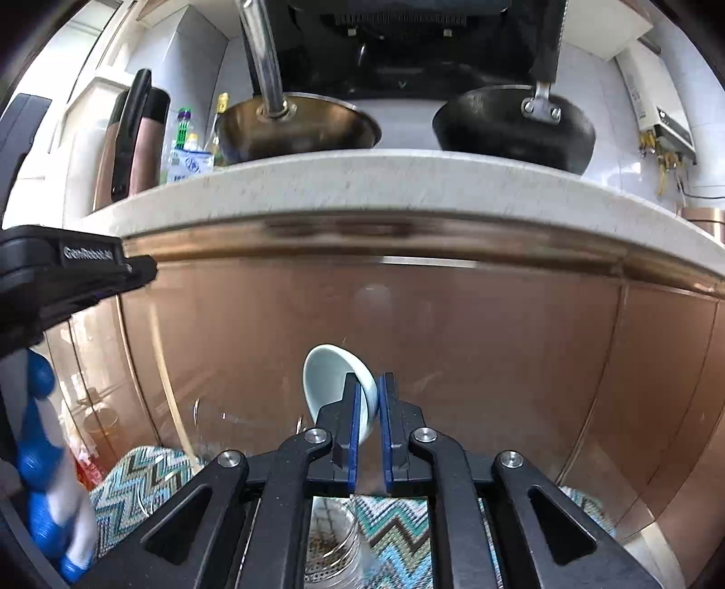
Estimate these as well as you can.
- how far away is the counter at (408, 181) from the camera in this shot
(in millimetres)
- 180 millimetres
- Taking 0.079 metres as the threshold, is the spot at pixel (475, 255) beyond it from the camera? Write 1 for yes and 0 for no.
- 1
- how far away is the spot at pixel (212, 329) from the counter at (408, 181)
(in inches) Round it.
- 8 inches
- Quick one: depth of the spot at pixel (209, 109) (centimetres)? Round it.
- 70 centimetres
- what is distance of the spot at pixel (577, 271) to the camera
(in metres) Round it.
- 0.18 metres
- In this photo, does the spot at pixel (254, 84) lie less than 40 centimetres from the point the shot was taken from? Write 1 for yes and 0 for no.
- 0
